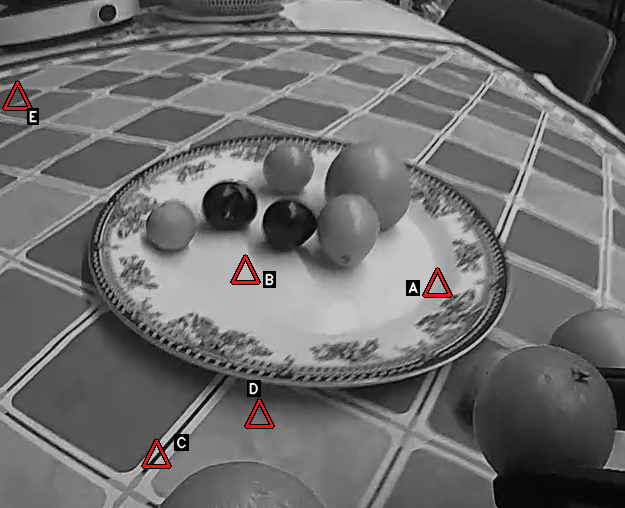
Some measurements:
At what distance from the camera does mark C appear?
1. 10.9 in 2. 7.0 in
2
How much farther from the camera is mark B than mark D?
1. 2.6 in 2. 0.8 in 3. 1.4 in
1
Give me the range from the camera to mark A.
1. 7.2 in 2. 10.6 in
2
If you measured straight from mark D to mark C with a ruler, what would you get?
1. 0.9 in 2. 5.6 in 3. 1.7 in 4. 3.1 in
3
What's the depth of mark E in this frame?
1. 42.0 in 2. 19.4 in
2
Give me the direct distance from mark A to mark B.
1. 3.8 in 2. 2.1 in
1
